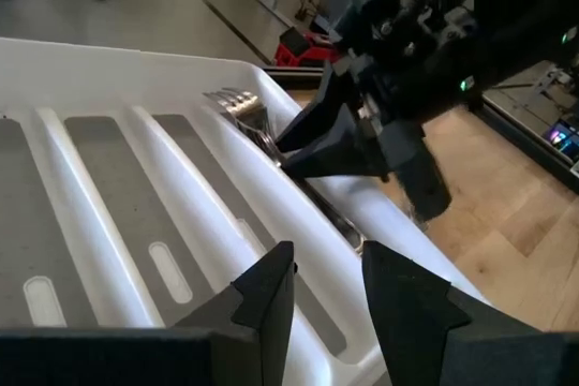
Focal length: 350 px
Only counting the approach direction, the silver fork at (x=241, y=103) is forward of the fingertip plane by 9.0 inches.
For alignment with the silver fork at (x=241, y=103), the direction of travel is left.
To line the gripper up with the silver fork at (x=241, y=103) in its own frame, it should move 2.4 inches to the left and 1.1 inches up.
